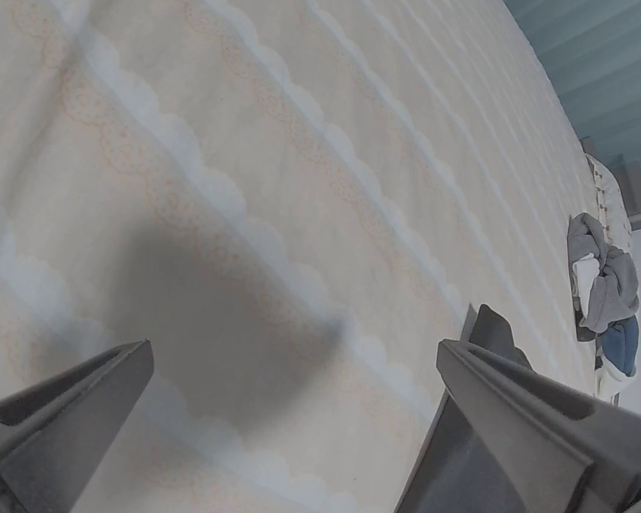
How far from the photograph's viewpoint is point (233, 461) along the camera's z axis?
0.373 ft

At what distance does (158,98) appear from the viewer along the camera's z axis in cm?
10.9

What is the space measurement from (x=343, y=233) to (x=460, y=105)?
23.0cm

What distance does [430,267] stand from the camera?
21.1cm

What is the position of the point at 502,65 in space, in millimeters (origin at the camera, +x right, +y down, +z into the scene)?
(339, -326, 447)

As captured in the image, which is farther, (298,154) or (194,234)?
(298,154)

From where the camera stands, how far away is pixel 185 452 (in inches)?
4.05

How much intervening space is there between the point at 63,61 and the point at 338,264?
0.515 feet

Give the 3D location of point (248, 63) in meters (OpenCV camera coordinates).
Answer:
(-0.037, -0.100, 0.138)

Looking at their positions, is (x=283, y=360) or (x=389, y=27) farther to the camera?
(x=389, y=27)

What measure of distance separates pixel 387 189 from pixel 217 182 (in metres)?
0.111

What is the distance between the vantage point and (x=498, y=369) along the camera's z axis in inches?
3.02

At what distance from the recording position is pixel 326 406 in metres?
0.146

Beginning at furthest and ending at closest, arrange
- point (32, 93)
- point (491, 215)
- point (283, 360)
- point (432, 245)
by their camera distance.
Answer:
point (491, 215) > point (432, 245) > point (283, 360) > point (32, 93)

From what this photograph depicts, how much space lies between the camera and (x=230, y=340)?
121 mm

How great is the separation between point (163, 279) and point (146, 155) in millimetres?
49

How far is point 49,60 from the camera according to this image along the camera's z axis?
77 millimetres

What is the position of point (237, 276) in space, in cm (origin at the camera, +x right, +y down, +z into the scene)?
(-3.4, 0.9, 12.6)

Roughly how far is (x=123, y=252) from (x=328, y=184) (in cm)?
10.6

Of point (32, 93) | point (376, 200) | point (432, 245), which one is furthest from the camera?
point (432, 245)

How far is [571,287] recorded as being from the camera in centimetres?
48.4

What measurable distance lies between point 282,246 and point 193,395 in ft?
0.239
